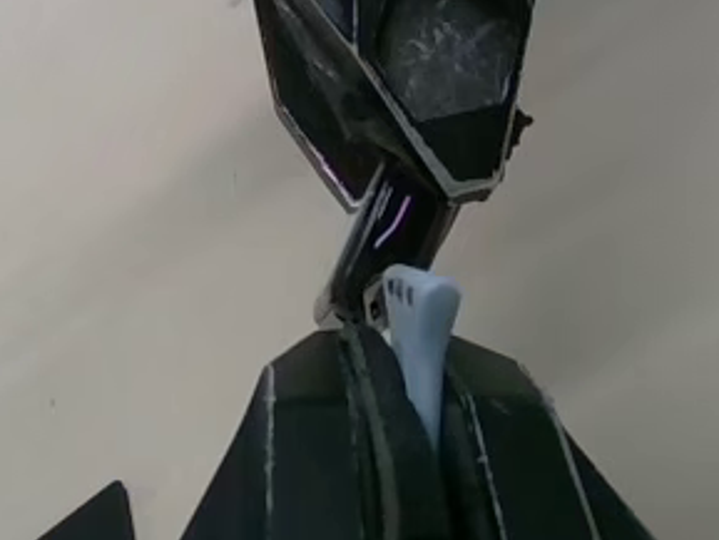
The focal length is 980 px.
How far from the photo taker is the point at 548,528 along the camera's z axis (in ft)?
0.211

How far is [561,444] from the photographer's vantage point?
0.071 metres

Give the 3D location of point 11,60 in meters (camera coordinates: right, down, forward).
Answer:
(-0.162, -0.097, 0.448)

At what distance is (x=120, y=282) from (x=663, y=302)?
0.176 meters

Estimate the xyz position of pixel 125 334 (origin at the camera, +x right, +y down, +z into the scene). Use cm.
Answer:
(-7.0, 1.9, 28.8)

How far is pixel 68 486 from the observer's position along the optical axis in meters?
0.268

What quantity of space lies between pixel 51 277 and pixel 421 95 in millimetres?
266

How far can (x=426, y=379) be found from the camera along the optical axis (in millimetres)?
77

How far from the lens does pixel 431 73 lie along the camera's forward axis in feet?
0.288

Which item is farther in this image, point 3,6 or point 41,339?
point 3,6

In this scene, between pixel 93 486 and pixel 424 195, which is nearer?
pixel 424 195

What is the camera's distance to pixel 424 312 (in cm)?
7.7

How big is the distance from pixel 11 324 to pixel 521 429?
0.949ft

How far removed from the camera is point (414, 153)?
89 mm

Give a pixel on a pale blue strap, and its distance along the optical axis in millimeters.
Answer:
(416,327), 78 millimeters

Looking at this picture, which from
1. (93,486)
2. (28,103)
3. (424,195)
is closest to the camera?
(424,195)

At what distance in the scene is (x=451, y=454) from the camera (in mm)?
72

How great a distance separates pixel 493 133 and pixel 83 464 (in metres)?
0.211
